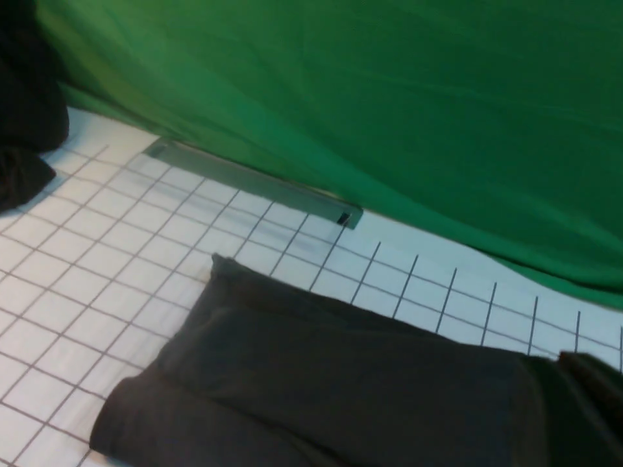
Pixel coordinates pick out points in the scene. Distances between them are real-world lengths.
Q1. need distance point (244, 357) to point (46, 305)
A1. Approx. 0.214m

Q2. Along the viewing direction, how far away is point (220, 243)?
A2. Approx. 0.681m

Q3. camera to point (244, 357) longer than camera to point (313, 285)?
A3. No

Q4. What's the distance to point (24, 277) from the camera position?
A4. Approx. 0.610m

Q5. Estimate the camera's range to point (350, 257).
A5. Approx. 0.682m

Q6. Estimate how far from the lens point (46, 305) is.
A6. Approx. 0.587m

